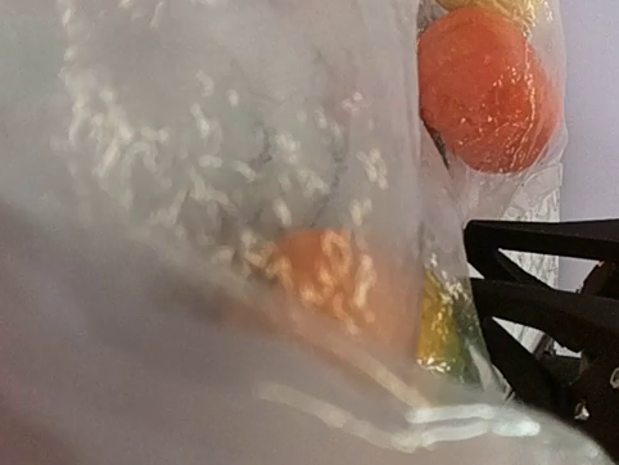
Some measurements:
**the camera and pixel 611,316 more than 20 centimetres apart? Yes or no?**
No.

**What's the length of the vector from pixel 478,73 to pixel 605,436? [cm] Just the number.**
15.2

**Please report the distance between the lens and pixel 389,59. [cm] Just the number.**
17.7

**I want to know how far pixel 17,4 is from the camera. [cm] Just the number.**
7.0

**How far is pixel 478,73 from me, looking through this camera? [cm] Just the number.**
17.2

